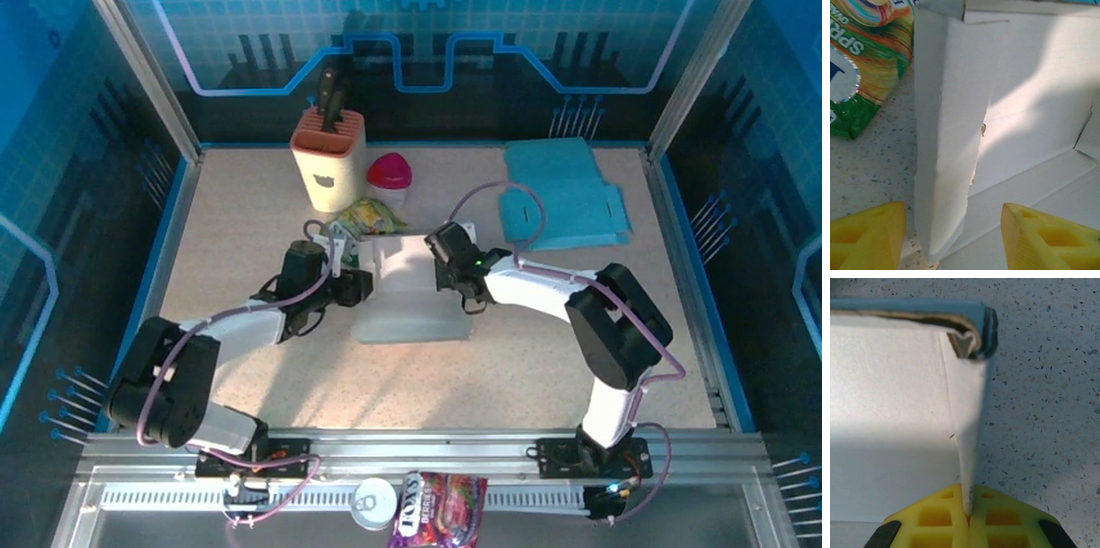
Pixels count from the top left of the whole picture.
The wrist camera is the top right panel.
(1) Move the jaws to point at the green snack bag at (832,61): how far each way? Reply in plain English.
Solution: In the plane at right angles to the fingers, the tool must move to align with the green snack bag at (832,61) by 3.1 in left and 2.0 in up.
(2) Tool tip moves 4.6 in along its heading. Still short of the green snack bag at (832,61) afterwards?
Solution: Nope
